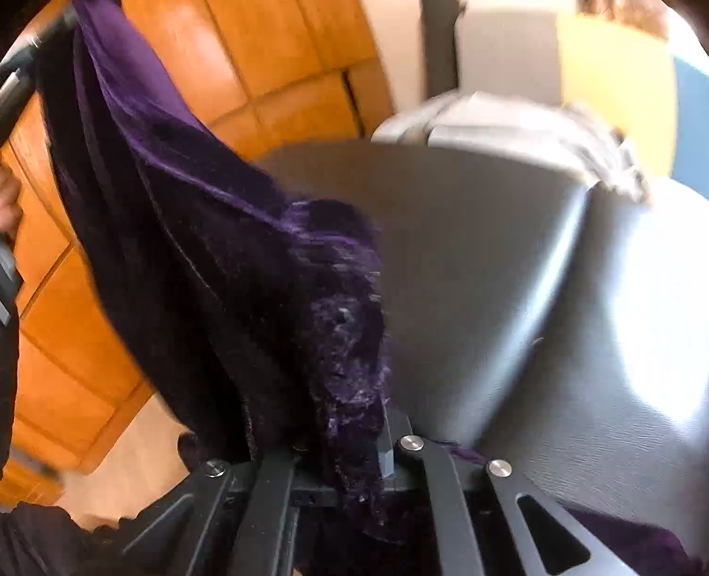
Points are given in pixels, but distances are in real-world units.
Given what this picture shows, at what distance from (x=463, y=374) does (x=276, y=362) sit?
16.9 centimetres

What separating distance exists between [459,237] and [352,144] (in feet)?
1.488

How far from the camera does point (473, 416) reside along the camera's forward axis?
18.2cm

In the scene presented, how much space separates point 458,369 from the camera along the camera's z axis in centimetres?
21.0

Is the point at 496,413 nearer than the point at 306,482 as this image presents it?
No

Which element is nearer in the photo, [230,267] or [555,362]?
[230,267]

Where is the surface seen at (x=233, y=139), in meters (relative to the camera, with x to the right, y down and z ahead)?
(-0.418, -0.522, 0.843)

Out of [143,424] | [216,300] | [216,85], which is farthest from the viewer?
[143,424]

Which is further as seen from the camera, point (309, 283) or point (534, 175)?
point (534, 175)

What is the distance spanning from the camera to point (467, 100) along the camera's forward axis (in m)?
0.714

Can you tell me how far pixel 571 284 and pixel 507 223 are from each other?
11.2 centimetres

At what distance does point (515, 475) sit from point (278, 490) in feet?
0.210

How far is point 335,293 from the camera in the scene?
0.072 m

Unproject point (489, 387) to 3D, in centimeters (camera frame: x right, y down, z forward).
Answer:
(10.3, 7.4, 19.2)

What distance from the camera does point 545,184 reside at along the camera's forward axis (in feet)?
1.114

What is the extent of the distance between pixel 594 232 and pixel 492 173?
0.619 ft

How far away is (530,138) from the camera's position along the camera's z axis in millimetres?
533

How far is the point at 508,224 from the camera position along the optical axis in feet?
0.997

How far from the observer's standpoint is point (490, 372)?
20.0 cm

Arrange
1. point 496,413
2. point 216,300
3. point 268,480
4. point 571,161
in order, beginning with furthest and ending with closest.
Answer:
point 571,161 → point 496,413 → point 216,300 → point 268,480

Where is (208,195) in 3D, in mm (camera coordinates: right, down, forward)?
(-41, -27, 72)

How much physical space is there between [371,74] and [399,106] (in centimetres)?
26.2

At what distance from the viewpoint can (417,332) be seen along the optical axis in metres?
0.245
